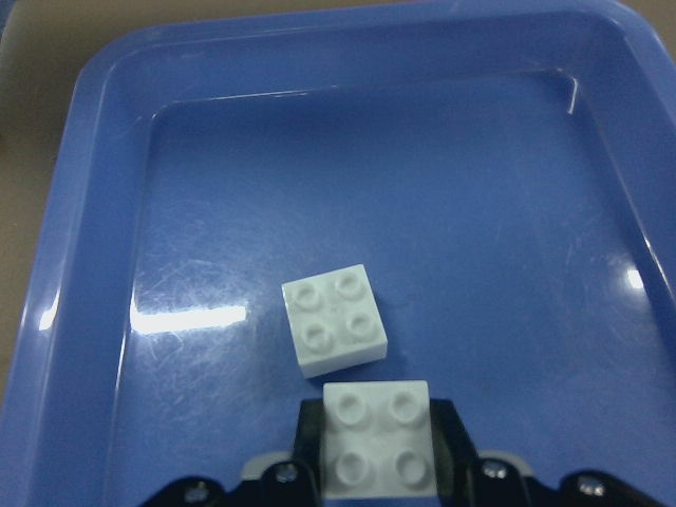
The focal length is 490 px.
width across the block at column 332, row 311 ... 3.2 cm
